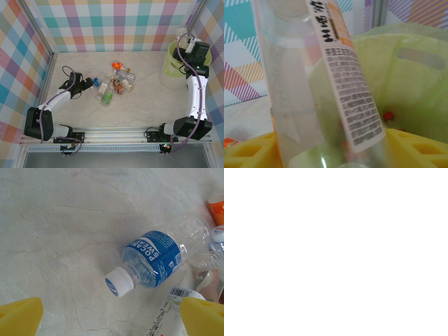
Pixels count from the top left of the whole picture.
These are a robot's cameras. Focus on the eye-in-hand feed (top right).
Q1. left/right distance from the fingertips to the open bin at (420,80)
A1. right: 17.4 cm

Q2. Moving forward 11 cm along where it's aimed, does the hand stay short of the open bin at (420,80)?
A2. yes

